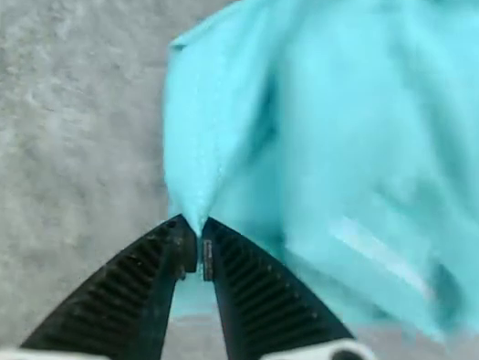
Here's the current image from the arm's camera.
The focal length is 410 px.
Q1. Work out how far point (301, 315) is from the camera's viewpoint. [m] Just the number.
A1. 0.091

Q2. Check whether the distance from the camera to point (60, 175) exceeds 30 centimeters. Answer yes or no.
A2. no

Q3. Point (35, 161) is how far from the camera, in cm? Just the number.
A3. 13.9

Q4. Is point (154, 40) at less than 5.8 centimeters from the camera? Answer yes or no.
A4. no

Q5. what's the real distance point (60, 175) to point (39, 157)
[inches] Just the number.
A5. 0.3

